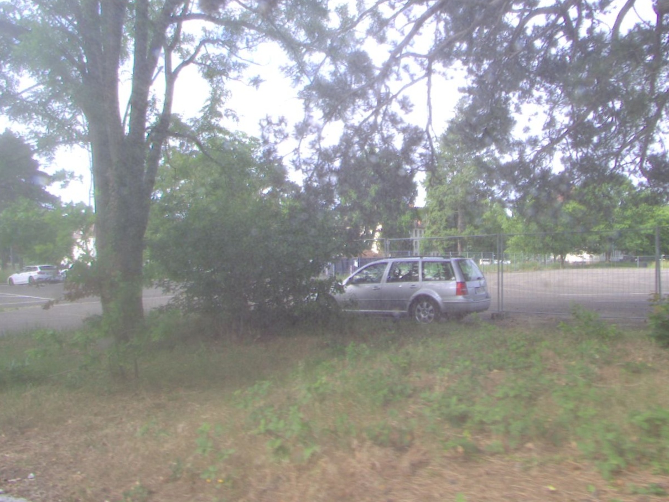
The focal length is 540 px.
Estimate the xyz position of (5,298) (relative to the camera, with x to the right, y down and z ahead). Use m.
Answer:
(-13.63, 1.89, 23.85)

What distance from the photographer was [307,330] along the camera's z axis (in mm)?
9376

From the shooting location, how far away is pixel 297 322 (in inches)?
378

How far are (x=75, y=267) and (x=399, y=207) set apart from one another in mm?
5953

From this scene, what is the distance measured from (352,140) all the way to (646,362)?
5001 mm

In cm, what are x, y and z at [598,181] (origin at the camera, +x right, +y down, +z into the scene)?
(581, -147, 1153)

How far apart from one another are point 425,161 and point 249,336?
4.26 meters

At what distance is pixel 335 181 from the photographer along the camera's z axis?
841 centimetres

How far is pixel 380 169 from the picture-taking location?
9.39 meters

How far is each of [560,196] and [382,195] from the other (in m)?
4.74

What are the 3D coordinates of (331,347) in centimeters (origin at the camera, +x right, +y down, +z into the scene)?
(-3, 137, 807)

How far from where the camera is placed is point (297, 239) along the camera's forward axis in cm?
926

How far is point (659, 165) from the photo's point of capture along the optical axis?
10.6 m

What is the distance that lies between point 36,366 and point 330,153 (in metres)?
5.01

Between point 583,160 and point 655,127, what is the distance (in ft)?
10.8

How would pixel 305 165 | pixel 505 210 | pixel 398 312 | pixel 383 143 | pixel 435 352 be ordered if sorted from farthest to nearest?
pixel 505 210
pixel 398 312
pixel 383 143
pixel 305 165
pixel 435 352

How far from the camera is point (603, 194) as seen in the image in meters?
12.0

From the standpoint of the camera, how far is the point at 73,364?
24.1 feet

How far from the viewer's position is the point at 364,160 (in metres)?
9.35

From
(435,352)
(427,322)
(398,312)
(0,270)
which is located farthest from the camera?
(0,270)

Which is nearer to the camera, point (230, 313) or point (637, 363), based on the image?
point (637, 363)

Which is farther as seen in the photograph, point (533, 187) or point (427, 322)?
point (533, 187)
